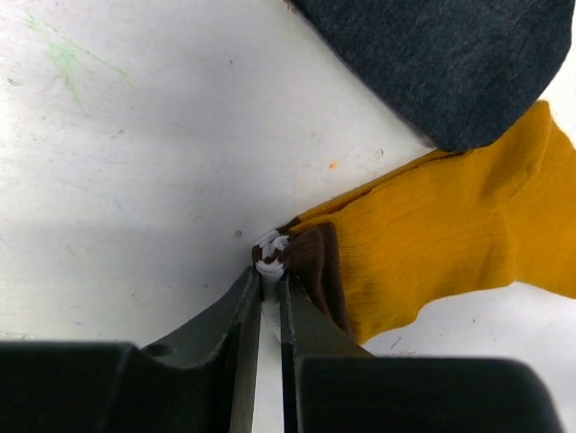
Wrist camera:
The z-distance from the camera to the spot at (119, 338) is 14 centimetres.
The z-distance from the camera to the spot at (284, 235) is 15 centimetres.
The z-distance from the camera to the spot at (112, 274) is 13 centimetres.
The z-distance from the camera to the spot at (277, 333) is 17 centimetres.
